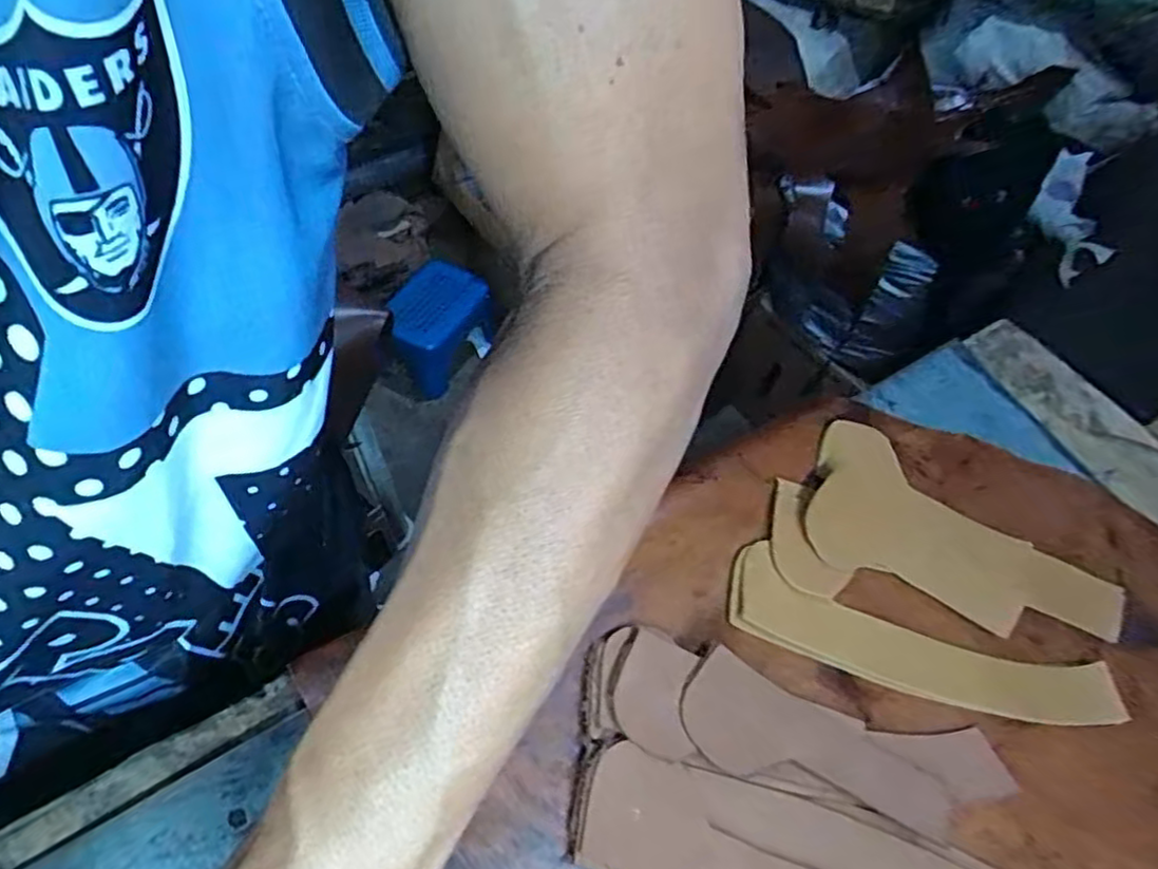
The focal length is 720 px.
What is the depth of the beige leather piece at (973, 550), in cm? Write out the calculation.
Endpoints: (819, 444), (1118, 639)
Physical span ≈ 21.9 cm
Apparent span = √((1118 − 819)² + (639 − 444)²) = 357 px
Distance from the camera = focal length × physical span ÷ apparent span = 720 × 21.9 ÷ 357 = 44.2 cm
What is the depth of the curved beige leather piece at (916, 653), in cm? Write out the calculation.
Endpoints: (731, 577), (1128, 721)
Physical span ≈ 23.6 cm
Apparent span = √((1128 − 731)² + (721 − 577)²) = 422 px
Distance from the camera = focal length × physical span ÷ apparent span = 720 × 23.6 ÷ 422 = 40.3 cm
